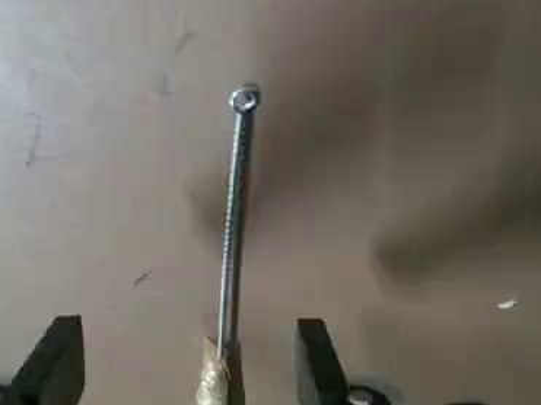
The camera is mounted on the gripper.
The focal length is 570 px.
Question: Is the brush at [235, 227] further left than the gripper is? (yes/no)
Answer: no

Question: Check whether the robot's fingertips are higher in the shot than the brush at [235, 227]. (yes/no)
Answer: No.

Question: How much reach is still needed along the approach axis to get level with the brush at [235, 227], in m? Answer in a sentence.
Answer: Ignoring sideways offset, the brush at [235, 227] is ahead of the fingertips along the gripper's axis by 0.015 m.

